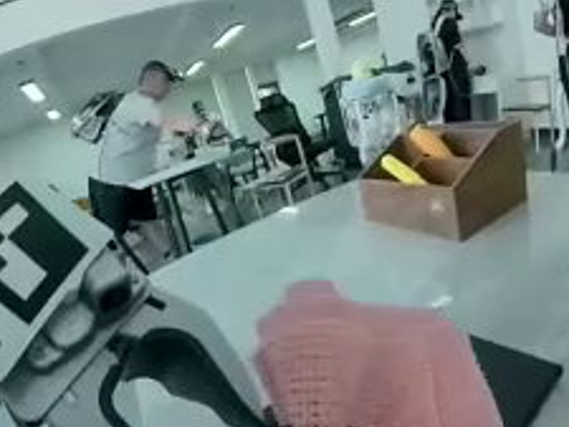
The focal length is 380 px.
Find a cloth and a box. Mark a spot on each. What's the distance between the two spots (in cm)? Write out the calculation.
Cloth: pixel (398, 377), depth ≈ 11.2 cm
Box: pixel (471, 188), depth ≈ 43.8 cm
Offset across the image ≈ 19.4 cm
Depth offset = 43.8 - 11.2 = 32.6 cm
Total distance = √(offset across the image² + depth offset²) = √(19.4² + 32.6²) = 37.9 cm
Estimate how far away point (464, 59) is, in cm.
327.6
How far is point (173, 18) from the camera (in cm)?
380.7
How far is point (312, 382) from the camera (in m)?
0.103
